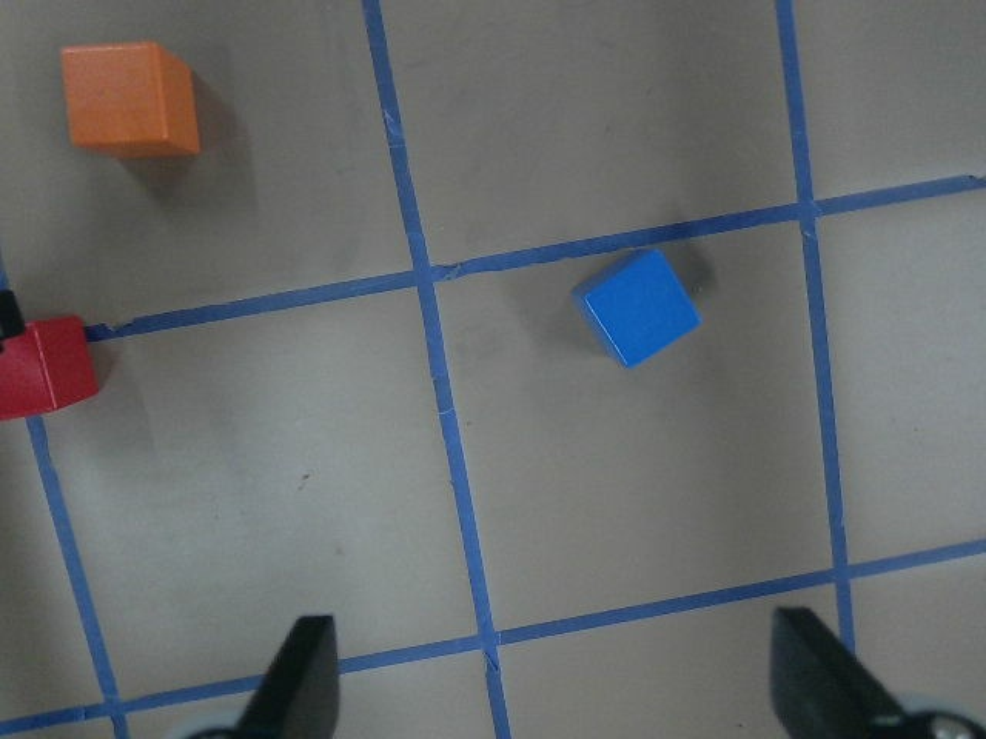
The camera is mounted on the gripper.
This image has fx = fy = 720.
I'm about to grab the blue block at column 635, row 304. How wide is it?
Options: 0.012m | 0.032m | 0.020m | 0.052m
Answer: 0.052m
